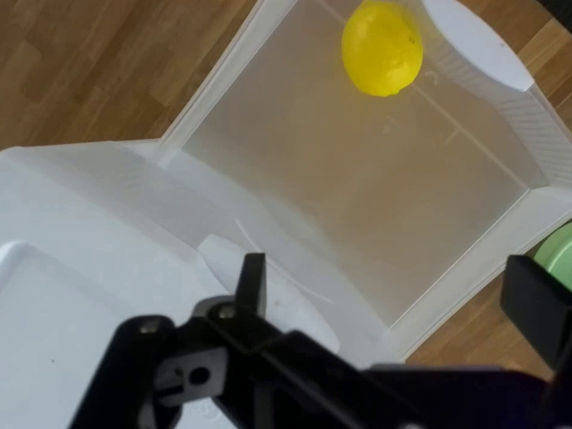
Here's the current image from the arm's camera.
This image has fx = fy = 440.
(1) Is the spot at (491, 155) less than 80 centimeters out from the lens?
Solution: Yes
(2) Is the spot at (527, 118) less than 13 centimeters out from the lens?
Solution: No
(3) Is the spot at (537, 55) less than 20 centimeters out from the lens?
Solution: No
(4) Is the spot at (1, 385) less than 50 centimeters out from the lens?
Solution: Yes
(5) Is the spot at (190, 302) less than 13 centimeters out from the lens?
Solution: No
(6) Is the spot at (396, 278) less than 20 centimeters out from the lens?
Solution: No
